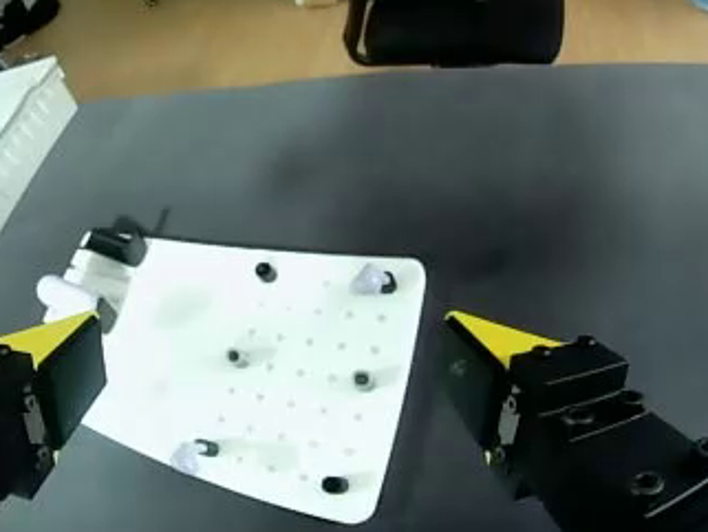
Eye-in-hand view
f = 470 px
[request] depth of the earbud @ (371, 281)
[reply] 283 millimeters
[request] what depth is the board @ (259, 387) at
[reply] 273 millimeters
[request] Say the depth of the point at (499, 36).
[reply] 807 millimeters
[request] From where this photo was taken, how far away is the point at (570, 413)?
[reply] 78 millimeters
[request] The point at (126, 84) — depth?
[reply] 1965 millimeters
[request] Quick one: the point at (279, 69) or the point at (153, 175), which is farther out from the camera?
[reply] The point at (279, 69)
[request] closer to camera: the point at (281, 153) or the point at (245, 279)?
[reply] The point at (245, 279)
[request] how far is the board @ (259, 387) from the earbud @ (371, 281) in real life
[reply] 93 millimeters
